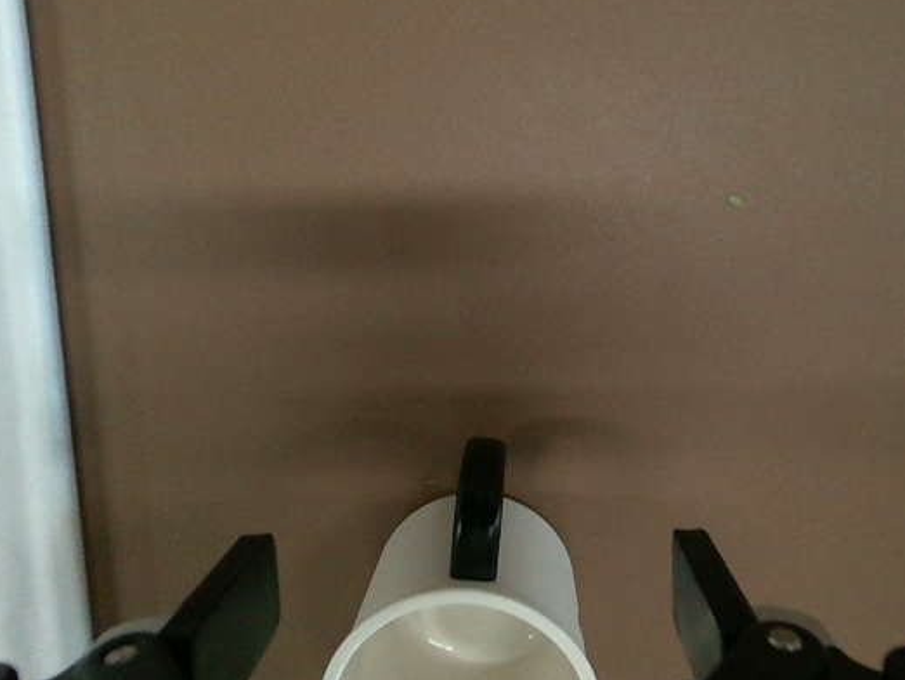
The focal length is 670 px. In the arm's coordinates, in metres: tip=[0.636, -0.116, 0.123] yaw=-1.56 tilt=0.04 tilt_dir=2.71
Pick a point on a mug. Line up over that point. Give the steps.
Mug: at (463, 644)
Going straight down, the gripper lands at: (495, 394)
Error right in the picture ~ -0.015 m
Error up in the picture ~ -0.117 m
Picture right, in the arm's axes = (cos(yaw), sin(yaw)) = (cos(-1.56), sin(-1.56)) = (0.011, -1.000)
Picture up, in the arm's axes = (-sin(yaw), cos(yaw)) = (1.000, 0.011)
Move = error right * picture right + error up * picture up = -0.015 * (0.011, -1.000) + (-0.117) * (1.000, 0.011) = (-0.117, 0.014) m
Goal = tip + move = (0.636, -0.116) + (-0.117, 0.014) = (0.519, -0.102) m
Distance to move = sqrt((-0.117)**2 + 0.014**2) = 0.118 m
Lined up to begin with (within 0.02 m)? 0.118 >= 0.02, so no
